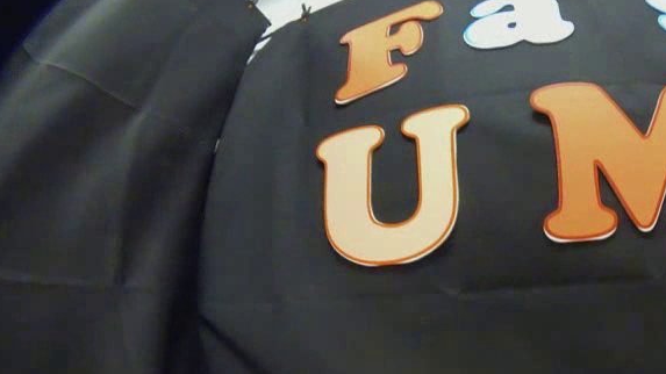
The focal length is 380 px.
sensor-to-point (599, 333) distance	44.6 centimeters
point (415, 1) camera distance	94.2 centimeters
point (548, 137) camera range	59.5 centimeters
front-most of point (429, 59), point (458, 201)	Point (458, 201)
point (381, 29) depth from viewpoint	93.6 centimeters
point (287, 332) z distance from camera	75.3 centimeters
